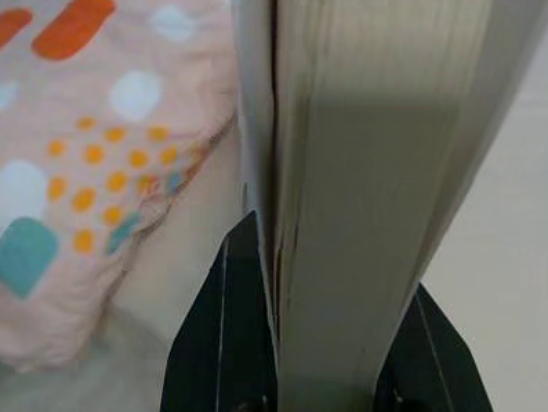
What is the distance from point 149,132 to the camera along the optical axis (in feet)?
1.349

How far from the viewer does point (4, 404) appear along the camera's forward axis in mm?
867

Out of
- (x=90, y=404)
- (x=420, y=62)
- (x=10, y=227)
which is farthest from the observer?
(x=90, y=404)

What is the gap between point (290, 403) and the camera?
0.073 meters

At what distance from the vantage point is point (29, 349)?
38.8 cm

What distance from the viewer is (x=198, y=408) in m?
0.064

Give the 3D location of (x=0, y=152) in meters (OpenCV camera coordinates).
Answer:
(-0.193, -0.038, 0.391)

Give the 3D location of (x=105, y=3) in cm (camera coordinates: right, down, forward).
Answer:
(-13.6, -16.3, 44.0)

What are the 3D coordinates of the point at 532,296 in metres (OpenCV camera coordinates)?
(0.158, 0.055, 0.360)

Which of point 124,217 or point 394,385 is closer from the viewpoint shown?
point 394,385

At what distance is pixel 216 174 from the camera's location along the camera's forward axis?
459 millimetres

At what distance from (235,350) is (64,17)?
0.440 meters

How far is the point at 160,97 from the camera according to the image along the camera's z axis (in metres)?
0.417

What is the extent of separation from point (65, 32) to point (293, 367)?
1.405 ft

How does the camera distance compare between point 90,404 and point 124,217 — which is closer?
point 124,217

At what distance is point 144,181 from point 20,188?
8.4 cm

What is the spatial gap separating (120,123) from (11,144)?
0.077m

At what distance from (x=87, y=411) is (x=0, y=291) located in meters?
0.535

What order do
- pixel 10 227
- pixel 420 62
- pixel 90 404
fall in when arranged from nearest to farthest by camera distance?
1. pixel 420 62
2. pixel 10 227
3. pixel 90 404

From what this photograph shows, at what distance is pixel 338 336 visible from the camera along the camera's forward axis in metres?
0.066

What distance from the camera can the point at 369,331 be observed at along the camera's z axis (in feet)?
0.217

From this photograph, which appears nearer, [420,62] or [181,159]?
[420,62]
